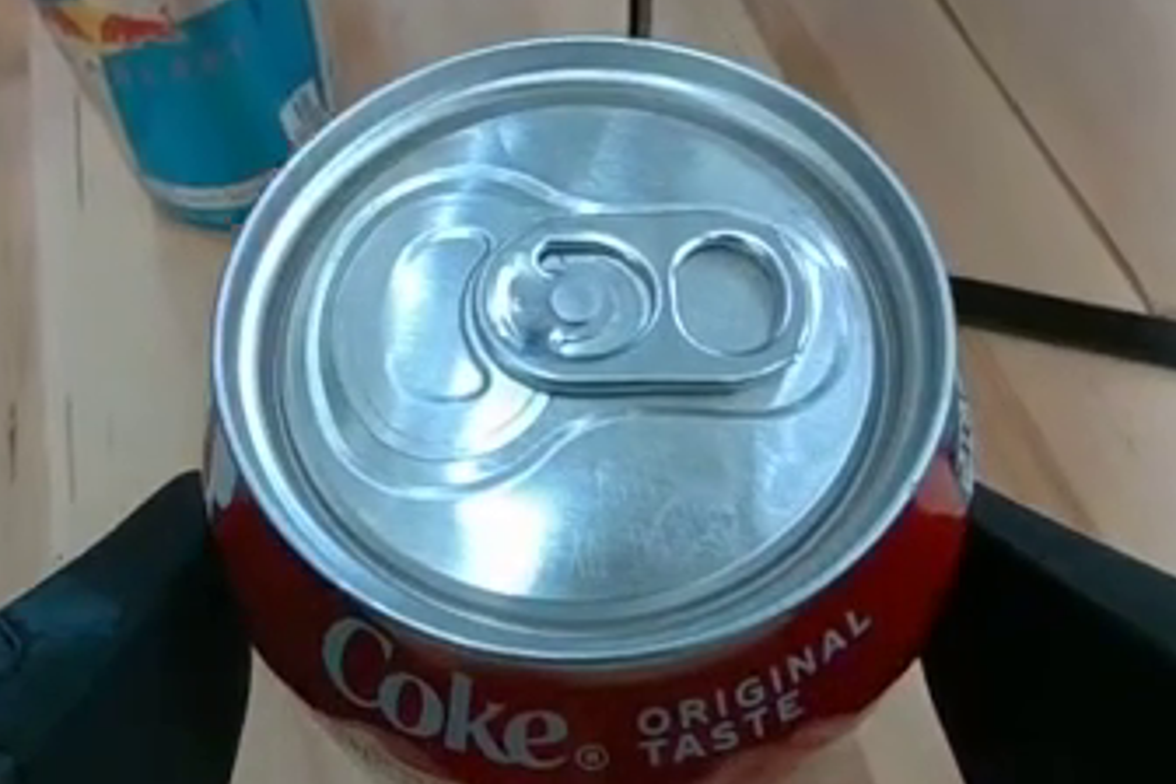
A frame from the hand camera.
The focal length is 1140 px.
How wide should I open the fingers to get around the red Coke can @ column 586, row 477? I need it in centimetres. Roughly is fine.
About 6 cm
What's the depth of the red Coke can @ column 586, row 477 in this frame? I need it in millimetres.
About 79 mm
